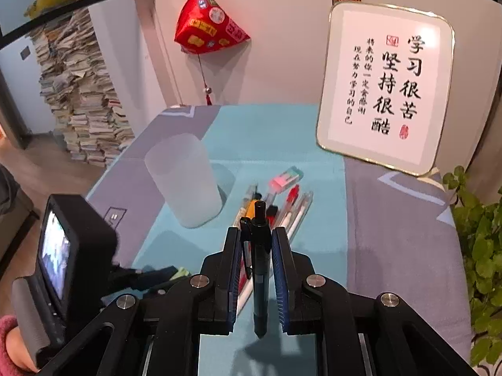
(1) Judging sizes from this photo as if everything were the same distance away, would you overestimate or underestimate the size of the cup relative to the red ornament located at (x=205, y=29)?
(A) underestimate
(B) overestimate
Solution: B
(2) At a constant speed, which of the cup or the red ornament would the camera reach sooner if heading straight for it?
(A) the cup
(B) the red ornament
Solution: A
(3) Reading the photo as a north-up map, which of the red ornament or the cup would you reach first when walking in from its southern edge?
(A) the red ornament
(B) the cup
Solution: B
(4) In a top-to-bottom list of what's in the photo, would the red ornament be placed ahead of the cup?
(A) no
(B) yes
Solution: B
